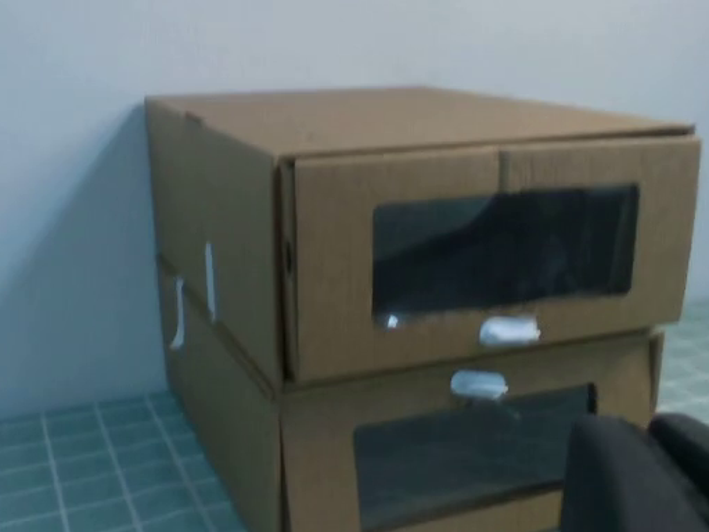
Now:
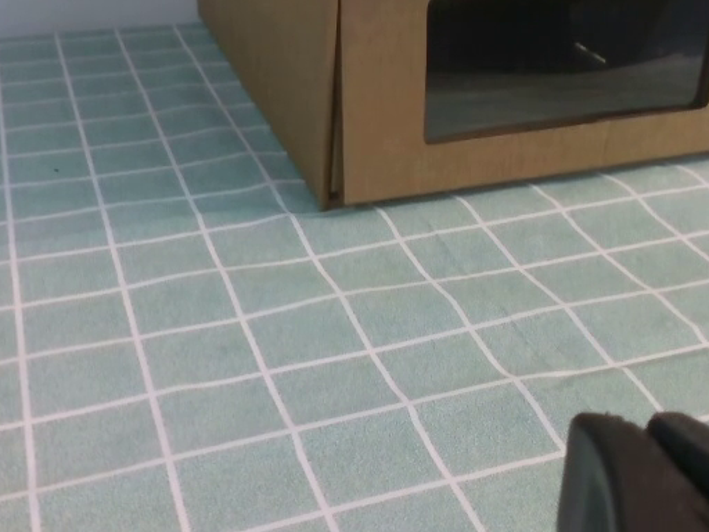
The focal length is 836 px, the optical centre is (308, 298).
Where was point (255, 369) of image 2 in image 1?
out of view
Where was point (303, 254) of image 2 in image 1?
out of view
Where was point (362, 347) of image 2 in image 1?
out of view
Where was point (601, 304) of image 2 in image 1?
out of view
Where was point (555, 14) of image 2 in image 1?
[459, 423]
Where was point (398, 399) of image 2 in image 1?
out of view
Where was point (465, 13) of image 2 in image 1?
[386, 431]
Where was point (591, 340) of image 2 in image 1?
out of view
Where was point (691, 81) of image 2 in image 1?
hidden
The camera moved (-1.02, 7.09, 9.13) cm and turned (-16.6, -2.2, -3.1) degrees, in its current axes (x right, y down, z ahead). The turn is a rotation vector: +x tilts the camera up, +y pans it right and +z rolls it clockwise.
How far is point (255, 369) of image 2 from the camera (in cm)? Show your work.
Same point in image 1: out of view, so can't triangulate
Depth by eye ≈ 33.0 cm
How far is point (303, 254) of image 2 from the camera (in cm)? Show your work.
Same point in image 1: out of view, so can't triangulate
Depth by eye ≈ 39.4 cm
